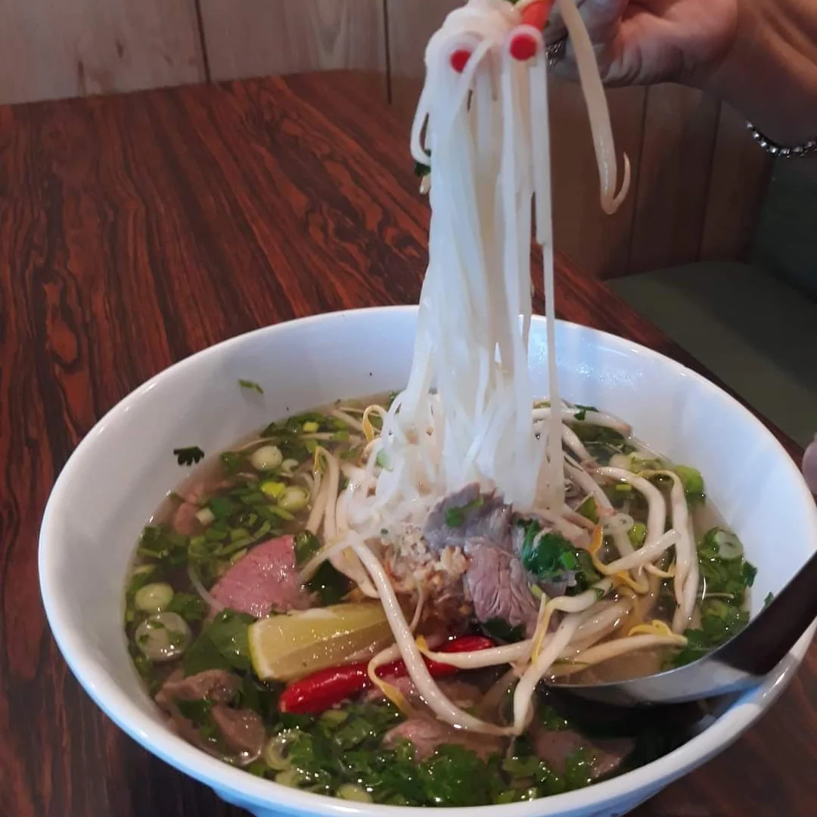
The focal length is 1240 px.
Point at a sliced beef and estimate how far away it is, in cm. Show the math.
Position in the image: (439, 737)
Endpoints: (386, 732), (501, 744)
Span in the image = sqrt((501 - 386)**2 + (744 - 732)**2) = 116 px
True span ~ 3.0 cm
Depth = focal length * true span / span in the image = 1240 * 3.0 / 116 = 32.1 cm
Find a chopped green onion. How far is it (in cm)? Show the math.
Position in the image: (163, 636)
Endpoints: (136, 643), (190, 630)
Span in the image = sqrt((190 - 136)**2 + (643 - 630)**2) = 56 px
True span ~ 1.5 cm
Depth = focal length * true span / span in the image = 1240 * 1.5 / 56 = 33.2 cm
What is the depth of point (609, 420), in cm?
41.1
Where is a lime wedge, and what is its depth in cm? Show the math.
Position in the image: (316, 639)
Endpoints: (251, 655), (386, 622)
Span in the image = sqrt((386 - 251)**2 + (655 - 622)**2) = 139 px
True span ~ 3.9 cm
Depth = focal length * true span / span in the image = 1240 * 3.9 / 139 = 34.8 cm
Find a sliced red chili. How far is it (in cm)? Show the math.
Position in the image: (359, 681)
Endpoints: (278, 703), (492, 642)
Span in the image = sqrt((492 - 278)**2 + (703 - 642)**2) = 223 px
True span ~ 6.0 cm
Depth = focal length * true span / span in the image = 1240 * 6.0 / 223 = 33.4 cm
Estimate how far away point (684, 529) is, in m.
0.38
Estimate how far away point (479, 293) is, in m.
0.34
